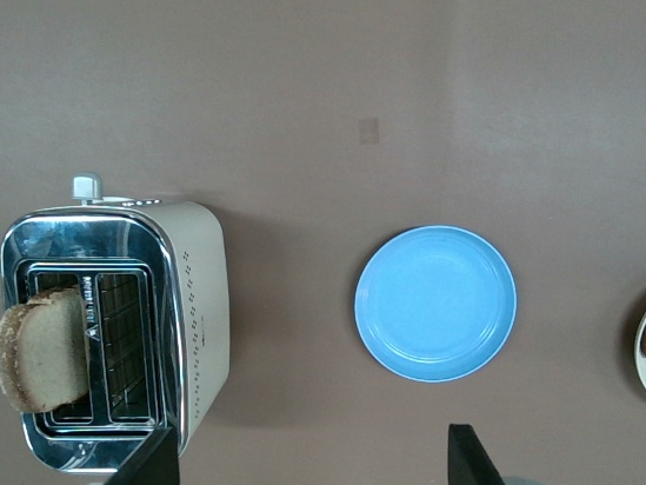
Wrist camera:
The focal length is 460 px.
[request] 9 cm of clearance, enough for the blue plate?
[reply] no
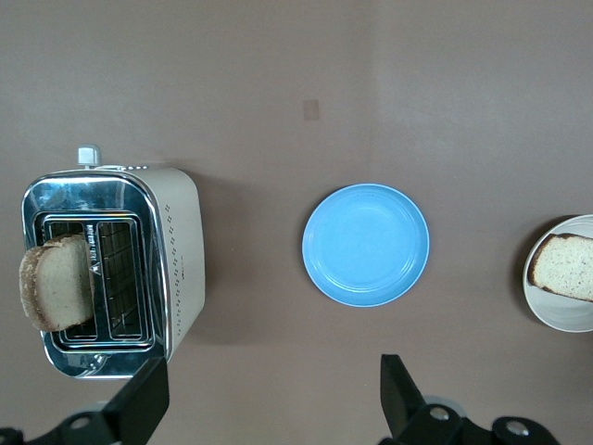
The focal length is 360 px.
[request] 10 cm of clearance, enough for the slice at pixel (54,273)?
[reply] yes
